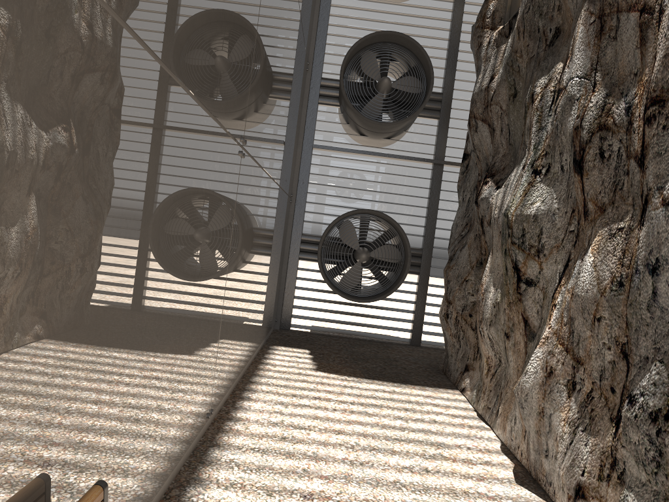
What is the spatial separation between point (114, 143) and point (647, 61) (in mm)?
3577

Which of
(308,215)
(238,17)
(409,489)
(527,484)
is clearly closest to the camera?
(238,17)

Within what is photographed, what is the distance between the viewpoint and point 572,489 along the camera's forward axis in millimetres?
4117

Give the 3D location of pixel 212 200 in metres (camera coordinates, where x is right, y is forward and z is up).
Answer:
(-0.86, 4.09, 0.35)

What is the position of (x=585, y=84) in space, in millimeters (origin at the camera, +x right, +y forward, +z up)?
(2132, 4918, 1411)

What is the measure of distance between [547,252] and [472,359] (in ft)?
9.92

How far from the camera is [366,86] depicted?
1119cm

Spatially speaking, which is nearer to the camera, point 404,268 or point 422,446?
point 422,446

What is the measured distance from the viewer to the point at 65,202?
188 cm

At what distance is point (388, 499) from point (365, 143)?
320 inches

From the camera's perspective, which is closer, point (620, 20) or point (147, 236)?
point (147, 236)

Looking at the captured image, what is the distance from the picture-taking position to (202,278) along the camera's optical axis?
4.08 m

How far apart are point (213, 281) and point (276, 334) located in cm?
618

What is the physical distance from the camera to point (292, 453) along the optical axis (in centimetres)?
489

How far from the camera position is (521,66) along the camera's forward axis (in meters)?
6.87

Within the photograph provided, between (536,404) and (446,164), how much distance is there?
695 centimetres

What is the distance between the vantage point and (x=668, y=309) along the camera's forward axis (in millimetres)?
3459

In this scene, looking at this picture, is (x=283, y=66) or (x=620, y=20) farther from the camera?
(x=283, y=66)

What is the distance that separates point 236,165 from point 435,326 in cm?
744

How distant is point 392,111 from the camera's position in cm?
1095

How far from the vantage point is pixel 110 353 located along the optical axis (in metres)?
2.46

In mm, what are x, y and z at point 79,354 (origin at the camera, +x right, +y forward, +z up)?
(-945, 2147, -384)

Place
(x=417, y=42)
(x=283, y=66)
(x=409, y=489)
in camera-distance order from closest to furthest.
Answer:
(x=409, y=489) → (x=283, y=66) → (x=417, y=42)
